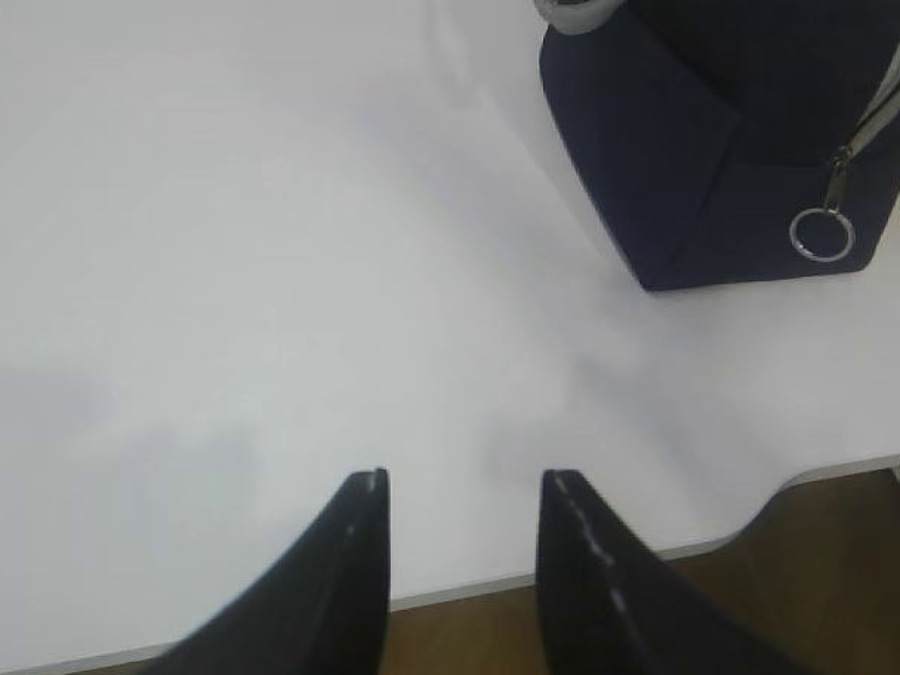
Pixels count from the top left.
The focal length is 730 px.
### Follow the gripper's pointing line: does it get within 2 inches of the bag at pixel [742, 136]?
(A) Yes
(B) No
(B)

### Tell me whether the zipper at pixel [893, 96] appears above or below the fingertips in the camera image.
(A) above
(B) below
(A)

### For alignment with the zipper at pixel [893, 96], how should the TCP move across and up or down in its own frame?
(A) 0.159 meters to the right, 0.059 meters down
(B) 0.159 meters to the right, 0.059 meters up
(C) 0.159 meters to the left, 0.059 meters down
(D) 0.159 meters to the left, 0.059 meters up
(B)

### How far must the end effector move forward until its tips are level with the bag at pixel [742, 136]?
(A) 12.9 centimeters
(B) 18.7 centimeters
(B)

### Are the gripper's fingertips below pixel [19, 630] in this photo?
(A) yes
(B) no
(B)

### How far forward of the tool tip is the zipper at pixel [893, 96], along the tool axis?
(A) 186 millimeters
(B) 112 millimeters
(A)

